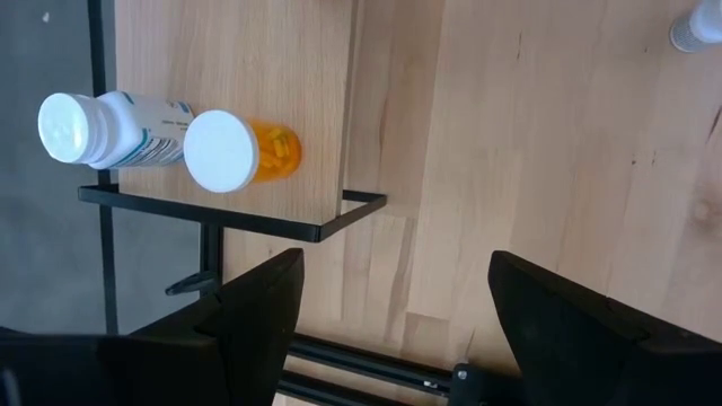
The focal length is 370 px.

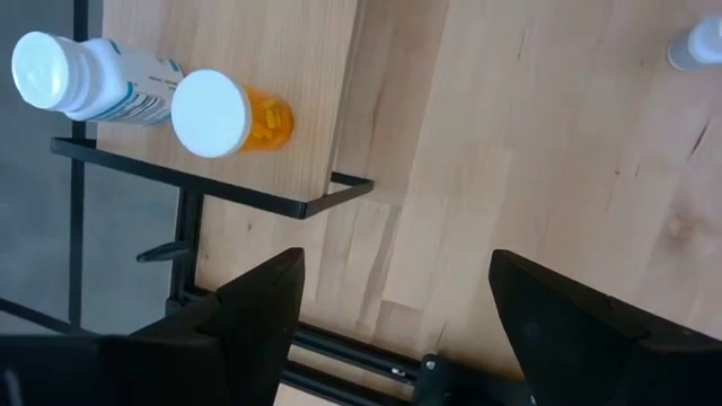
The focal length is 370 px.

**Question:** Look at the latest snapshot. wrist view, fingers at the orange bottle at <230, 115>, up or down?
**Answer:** Up.

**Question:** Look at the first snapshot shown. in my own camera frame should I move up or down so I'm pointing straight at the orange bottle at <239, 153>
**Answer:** Up.

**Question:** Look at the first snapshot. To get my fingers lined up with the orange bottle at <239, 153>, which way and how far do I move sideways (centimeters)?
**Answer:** 7.9 cm left.

